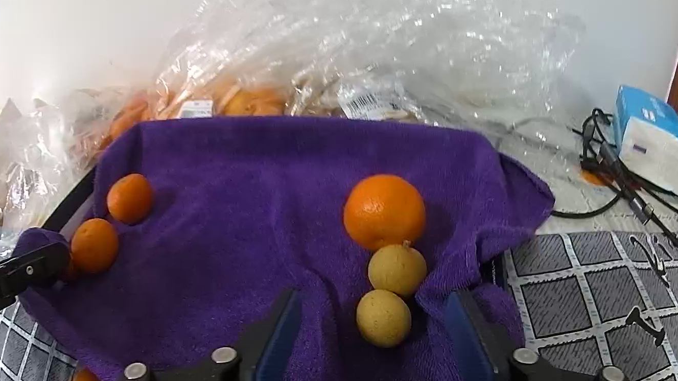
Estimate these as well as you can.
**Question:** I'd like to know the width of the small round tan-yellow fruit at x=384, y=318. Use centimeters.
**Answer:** 2.3 centimeters

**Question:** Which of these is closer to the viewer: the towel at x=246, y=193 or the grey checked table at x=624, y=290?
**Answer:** the grey checked table

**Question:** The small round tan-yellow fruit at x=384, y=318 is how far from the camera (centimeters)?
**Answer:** 12.3 centimeters

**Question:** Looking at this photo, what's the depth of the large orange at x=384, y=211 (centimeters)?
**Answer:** 15.1 centimeters

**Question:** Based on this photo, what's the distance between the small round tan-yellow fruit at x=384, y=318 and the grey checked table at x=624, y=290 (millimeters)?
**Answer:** 145 millimeters

